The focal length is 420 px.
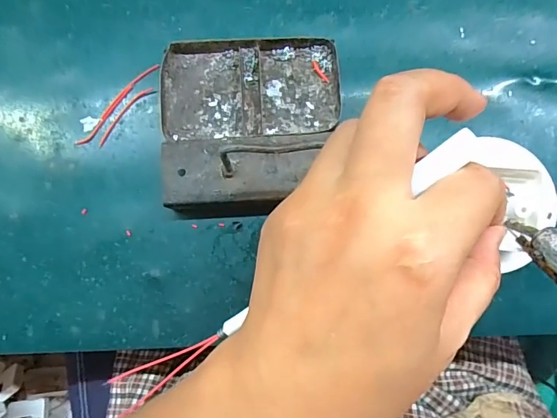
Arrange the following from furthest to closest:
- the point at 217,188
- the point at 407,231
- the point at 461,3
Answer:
the point at 461,3, the point at 217,188, the point at 407,231

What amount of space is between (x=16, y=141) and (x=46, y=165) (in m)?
0.027

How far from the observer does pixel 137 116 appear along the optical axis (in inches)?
10.85

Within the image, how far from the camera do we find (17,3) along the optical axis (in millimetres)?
283

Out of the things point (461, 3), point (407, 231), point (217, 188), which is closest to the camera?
point (407, 231)

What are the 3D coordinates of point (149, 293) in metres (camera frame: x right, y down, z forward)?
(-0.083, 0.054, 0.267)

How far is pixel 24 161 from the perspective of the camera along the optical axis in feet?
0.902

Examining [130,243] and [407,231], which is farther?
[130,243]

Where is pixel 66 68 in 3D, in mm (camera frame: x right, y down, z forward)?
(-142, -94, 280)

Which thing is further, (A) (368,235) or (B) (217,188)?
(B) (217,188)

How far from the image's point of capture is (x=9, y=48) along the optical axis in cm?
28.1

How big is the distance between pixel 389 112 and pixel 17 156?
25.0 cm

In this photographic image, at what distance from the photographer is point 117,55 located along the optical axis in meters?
0.281

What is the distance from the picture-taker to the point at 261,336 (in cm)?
14.9

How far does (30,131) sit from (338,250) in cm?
24.1

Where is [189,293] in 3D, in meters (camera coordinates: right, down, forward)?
(-0.057, 0.054, 0.266)

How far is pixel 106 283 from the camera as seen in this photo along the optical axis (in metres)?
0.268

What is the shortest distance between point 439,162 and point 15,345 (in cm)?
27.4

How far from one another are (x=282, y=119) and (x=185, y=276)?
11.8 cm

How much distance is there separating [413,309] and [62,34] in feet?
0.934

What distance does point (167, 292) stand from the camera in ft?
0.875

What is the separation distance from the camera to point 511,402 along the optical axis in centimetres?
35.3
